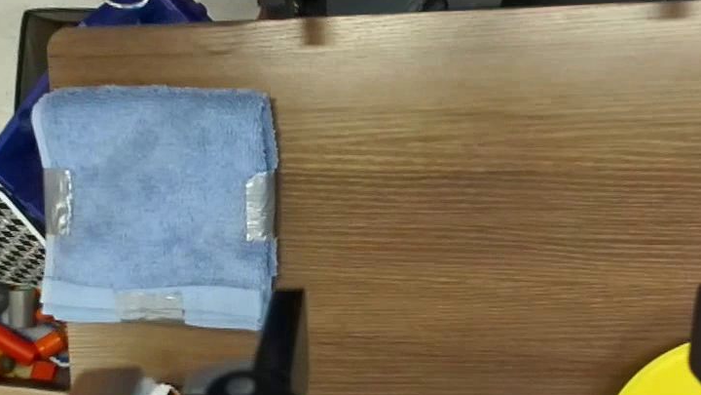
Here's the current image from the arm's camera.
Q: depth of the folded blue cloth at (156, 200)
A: 49.4 centimeters from the camera.
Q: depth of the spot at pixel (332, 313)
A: 51.0 centimeters from the camera.
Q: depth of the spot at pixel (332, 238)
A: 50.2 centimeters from the camera.
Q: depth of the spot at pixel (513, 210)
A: 47.6 centimeters from the camera.
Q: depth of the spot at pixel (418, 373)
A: 50.3 centimeters from the camera.
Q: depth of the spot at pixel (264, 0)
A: 42.4 centimeters from the camera.
